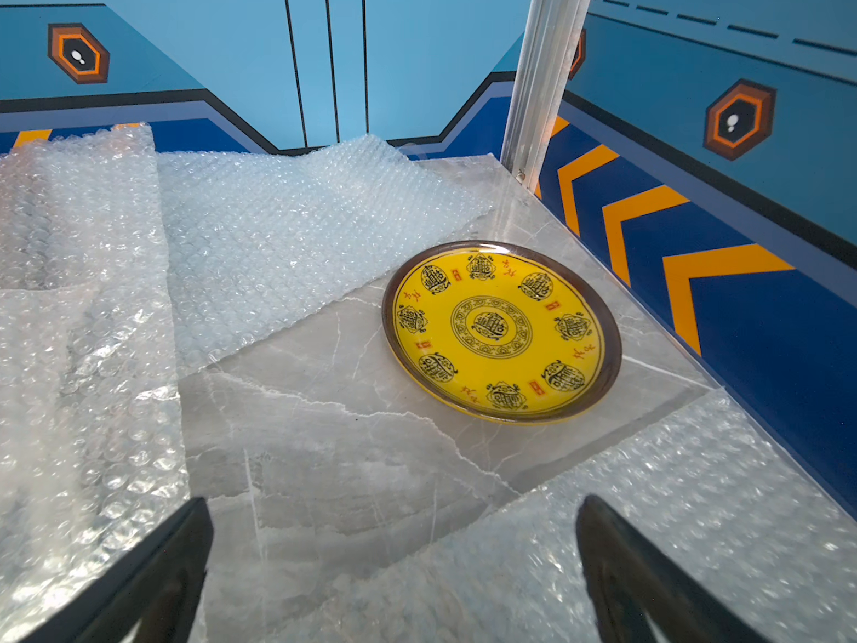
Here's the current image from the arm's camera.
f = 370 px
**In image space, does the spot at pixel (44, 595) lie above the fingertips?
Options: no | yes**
no

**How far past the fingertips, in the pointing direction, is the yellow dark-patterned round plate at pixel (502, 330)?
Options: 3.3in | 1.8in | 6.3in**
6.3in

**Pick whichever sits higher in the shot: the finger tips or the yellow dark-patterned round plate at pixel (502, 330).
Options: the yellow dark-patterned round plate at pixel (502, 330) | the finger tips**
the yellow dark-patterned round plate at pixel (502, 330)

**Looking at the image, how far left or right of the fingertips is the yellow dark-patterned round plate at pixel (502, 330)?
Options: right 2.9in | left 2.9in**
right 2.9in

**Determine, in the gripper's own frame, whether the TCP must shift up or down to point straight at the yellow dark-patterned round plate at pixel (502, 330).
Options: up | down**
down

